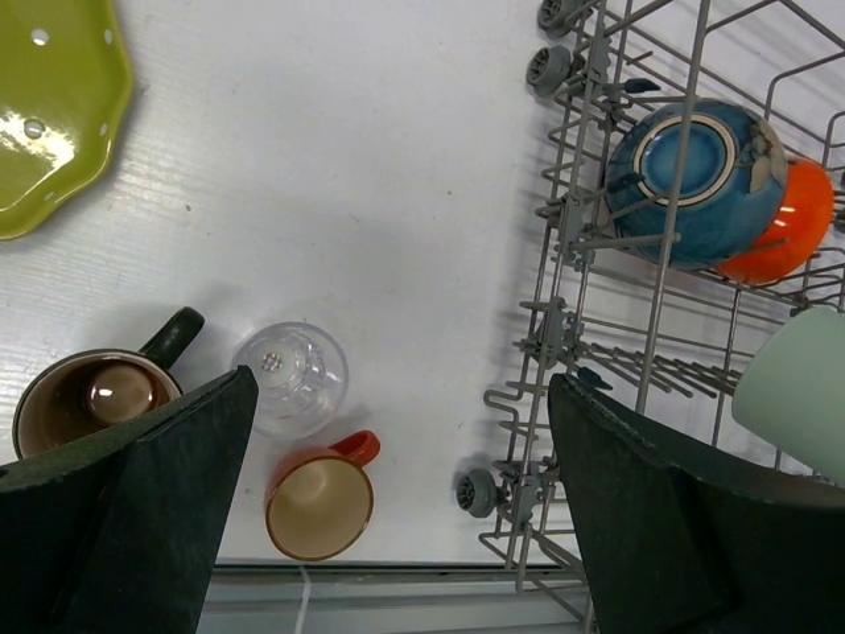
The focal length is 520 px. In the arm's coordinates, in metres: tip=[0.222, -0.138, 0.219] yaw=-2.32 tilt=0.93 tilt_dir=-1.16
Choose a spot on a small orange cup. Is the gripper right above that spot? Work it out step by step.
Small orange cup: pixel (318, 509)
Going straight down, the gripper lands at: (260, 328)
Offset right in the image ≈ 0.033 m
Offset up in the image ≈ -0.119 m
Image right, in the arm's axes = (cos(yaw), sin(yaw)) = (cos(-2.32), sin(-2.32)) = (-0.681, -0.732)
Image up, in the arm's axes = (-sin(yaw), cos(yaw)) = (0.732, -0.681)
Move = offset right * image right + offset up * image up = 0.033 * (-0.681, -0.732) + (-0.119) * (0.732, -0.681) = (-0.110, 0.057) m
Target = tip + move = (0.222, -0.138) + (-0.110, 0.057) = (0.112, -0.081) m
Distance to move = sqrt((-0.110)^2 + 0.057^2) = 0.124 m
Lined up (within 0.02 m)? 0.124 >= 0.02, so no
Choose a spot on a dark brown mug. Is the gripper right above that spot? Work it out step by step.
Dark brown mug: pixel (95, 390)
Going straight down, the gripper lands at: (260, 328)
Offset right in the image ≈ -0.092 m
Offset up in the image ≈ -0.033 m
Image right, in the arm's axes = (cos(yaw), sin(yaw)) = (cos(-2.32), sin(-2.32)) = (-0.681, -0.732)
Image up, in the arm's axes = (-sin(yaw), cos(yaw)) = (0.732, -0.681)
Move = offset right * image right + offset up * image up = -0.092 * (-0.681, -0.732) + (-0.033) * (0.732, -0.681) = (0.038, 0.090) m
Target = tip + move = (0.222, -0.138) + (0.038, 0.090) = (0.260, -0.048) m
Distance to move = sqrt(0.038^2 + 0.090^2) = 0.098 m
Lined up (within 0.02 m)? 0.098 >= 0.02, so no
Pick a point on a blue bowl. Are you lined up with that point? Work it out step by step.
Blue bowl: pixel (734, 171)
Going straight down, the gripper lands at: (260, 328)
Offset right in the image ≈ 0.262 m
Offset up in the image ≈ 0.104 m
Image right, in the arm's axes = (cos(yaw), sin(yaw)) = (cos(-2.32), sin(-2.32)) = (-0.681, -0.732)
Image up, in the arm's axes = (-sin(yaw), cos(yaw)) = (0.732, -0.681)
Move = offset right * image right + offset up * image up = 0.262 * (-0.681, -0.732) + 0.104 * (0.732, -0.681) = (-0.102, -0.263) m
Target = tip + move = (0.222, -0.138) + (-0.102, -0.263) = (0.120, -0.401) m
Distance to move = sqrt((-0.102)^2 + (-0.263)^2) = 0.282 m
Lined up (within 0.02 m)? 0.282 >= 0.02, so no
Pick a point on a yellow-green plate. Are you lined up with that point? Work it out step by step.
Yellow-green plate: pixel (66, 71)
Going straight down, the gripper lands at: (260, 328)
Offset right in the image ≈ -0.102 m
Offset up in the image ≈ 0.140 m
Image right, in the arm's axes = (cos(yaw), sin(yaw)) = (cos(-2.32), sin(-2.32)) = (-0.681, -0.732)
Image up, in the arm's axes = (-sin(yaw), cos(yaw)) = (0.732, -0.681)
Move = offset right * image right + offset up * image up = -0.102 * (-0.681, -0.732) + 0.140 * (0.732, -0.681) = (0.172, -0.021) m
Target = tip + move = (0.222, -0.138) + (0.172, -0.021) = (0.394, -0.159) m
Distance to move = sqrt(0.172^2 + (-0.021)^2) = 0.173 m
Lined up (within 0.02 m)? 0.173 >= 0.02, so no
